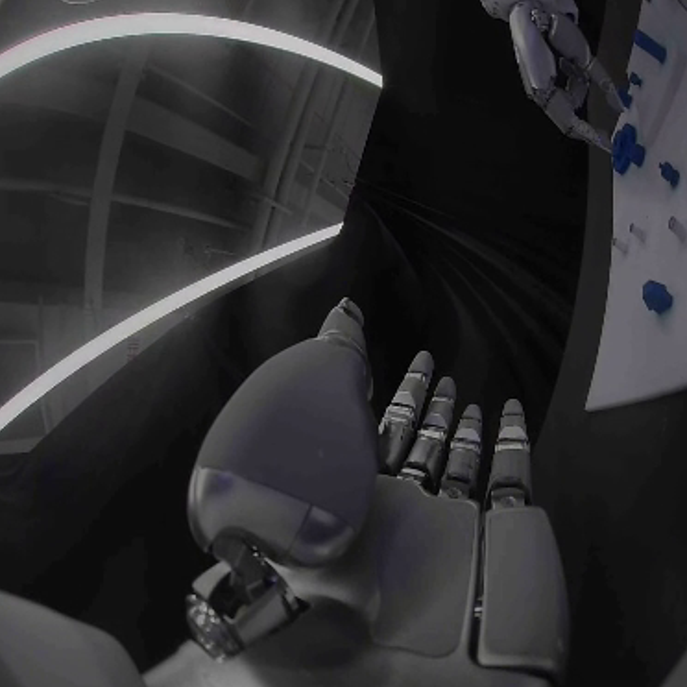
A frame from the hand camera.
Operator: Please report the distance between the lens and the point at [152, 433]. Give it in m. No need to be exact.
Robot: approx. 0.55 m
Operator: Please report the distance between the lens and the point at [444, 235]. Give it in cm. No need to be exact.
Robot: approx. 118 cm
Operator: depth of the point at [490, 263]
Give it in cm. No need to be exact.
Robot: approx. 105 cm
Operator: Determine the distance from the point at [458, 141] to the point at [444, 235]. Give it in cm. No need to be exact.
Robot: approx. 43 cm
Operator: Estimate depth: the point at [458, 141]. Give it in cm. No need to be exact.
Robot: approx. 107 cm
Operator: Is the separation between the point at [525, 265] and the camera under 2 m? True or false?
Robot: true
